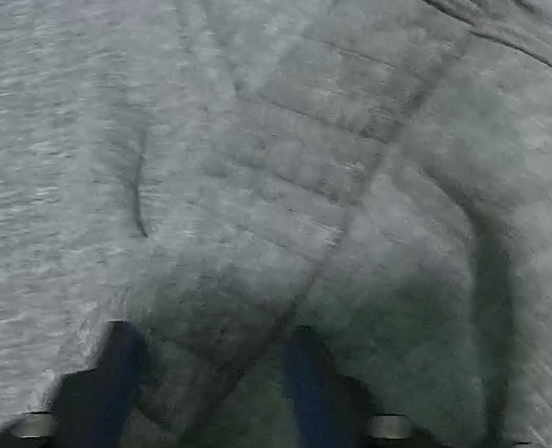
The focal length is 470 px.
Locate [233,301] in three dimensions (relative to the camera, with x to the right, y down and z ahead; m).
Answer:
(-0.011, 0.021, 0.126)

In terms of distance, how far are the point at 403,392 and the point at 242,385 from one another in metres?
0.044

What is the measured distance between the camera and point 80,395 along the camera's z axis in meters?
0.086

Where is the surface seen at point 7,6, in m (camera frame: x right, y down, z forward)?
(-0.124, -0.104, 0.180)

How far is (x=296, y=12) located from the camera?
0.540 ft

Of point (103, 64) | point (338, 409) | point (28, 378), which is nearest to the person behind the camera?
point (338, 409)

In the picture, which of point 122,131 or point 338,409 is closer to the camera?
point 338,409

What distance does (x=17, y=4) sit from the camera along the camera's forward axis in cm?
18.1

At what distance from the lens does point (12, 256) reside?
0.451ft

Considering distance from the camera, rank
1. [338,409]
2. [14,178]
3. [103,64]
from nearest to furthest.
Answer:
[338,409]
[14,178]
[103,64]

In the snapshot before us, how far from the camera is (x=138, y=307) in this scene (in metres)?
0.127

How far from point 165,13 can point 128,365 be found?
0.139 meters

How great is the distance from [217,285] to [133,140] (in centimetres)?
6.5

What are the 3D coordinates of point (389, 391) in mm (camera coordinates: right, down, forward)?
(32, 45, 120)

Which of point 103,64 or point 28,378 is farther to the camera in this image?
point 103,64

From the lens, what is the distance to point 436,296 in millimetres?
127

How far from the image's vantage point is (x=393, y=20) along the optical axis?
133 millimetres

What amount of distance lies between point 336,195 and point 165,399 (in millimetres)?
74

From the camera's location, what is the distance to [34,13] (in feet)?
0.590

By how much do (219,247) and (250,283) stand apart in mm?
14

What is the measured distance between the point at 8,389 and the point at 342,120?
0.423ft

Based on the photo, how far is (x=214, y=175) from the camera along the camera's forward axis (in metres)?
0.139
